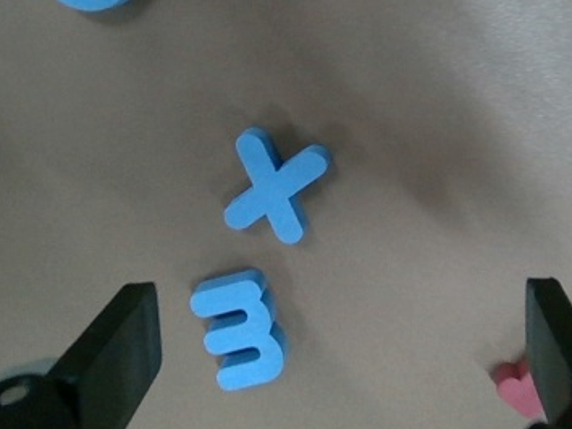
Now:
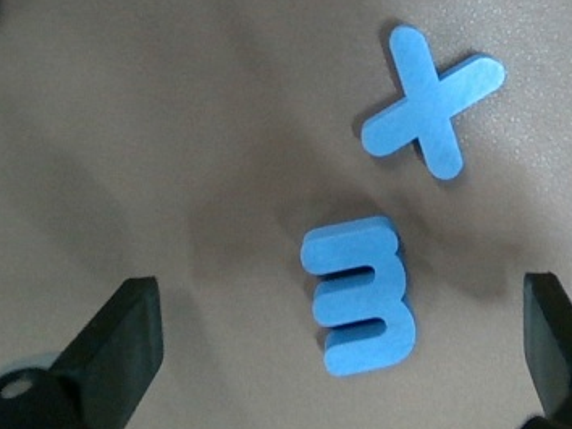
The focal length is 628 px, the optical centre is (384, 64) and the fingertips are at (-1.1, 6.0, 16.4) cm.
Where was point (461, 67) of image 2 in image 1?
[293, 159]
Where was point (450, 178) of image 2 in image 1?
[294, 242]
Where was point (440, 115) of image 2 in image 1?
[280, 197]
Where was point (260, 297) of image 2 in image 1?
[172, 332]
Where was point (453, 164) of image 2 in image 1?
[294, 232]
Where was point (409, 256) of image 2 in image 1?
[276, 299]
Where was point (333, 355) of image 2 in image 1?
[224, 375]
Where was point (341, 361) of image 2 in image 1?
[230, 380]
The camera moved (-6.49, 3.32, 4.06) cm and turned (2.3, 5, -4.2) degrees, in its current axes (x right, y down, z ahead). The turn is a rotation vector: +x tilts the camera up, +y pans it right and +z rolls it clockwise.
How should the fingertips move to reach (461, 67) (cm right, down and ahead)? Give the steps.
Same point in image 1: (293, 159)
Lens distortion: small
With the camera's turn undone = (293, 159) rotated by (-2.3, -5, 4.2) degrees = (228, 178)
Disparity in x = 228 - 461 = -233 px
Pixels from centre = 228 - 384 = -156 px
Depth = (focal length × move right - pixels from centre × move ahead) / disparity = (628 × (-6.49) - (-156) × 4.06) / (-233) = (-4075.72 - (-633.36)) / (-233) = -3442.36 / (-233) = 14.8 cm
Right of the camera = (x - centre x) × depth / focal length = (461 - 384) × 14.8 / 628 = 1.8 cm
Down from the camera = (y - centre y) × depth / focal length = (67 - 64) × 14.8 / 628 = 0.1 cm
From the fingertips = (right, down, depth) - fingertips = (1.8, 0.1, 14.8) - (-1.1, 6.0, 16.4) = (2.9, -5.9, -1.6) cm
Is that point where the fingertips would close? no
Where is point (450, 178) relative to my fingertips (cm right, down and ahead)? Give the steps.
Same point in image 1: (294, 242)
Lens distortion: small
With the camera's turn undone = (294, 242) rotated by (-2.3, -5, 4.2) degrees = (222, 264)
Disparity in x = 222 - 450 = -228 px
Pixels from centre = 222 - 384 = -162 px
Depth = (focal length × move right - pixels from centre × move ahead) / disparity = (628 × (-6.49) - (-162) × 4.06) / (-228) = (-4075.72 - (-657.72)) / (-228) = -3418 / (-228) = 15.0 cm
Right of the camera = (x - centre x) × depth / focal length = (450 - 384) × 15.0 / 628 = 1.6 cm
Down from the camera = (y - centre y) × depth / focal length = (178 - 64) × 15.0 / 628 = 2.7 cm
From the fingertips = (right, down, depth) - fingertips = (1.6, 2.7, 15.0) - (-1.1, 6.0, 16.4) = (2.7, -3.3, -1.4) cm
Is that point where the fingertips would close? no
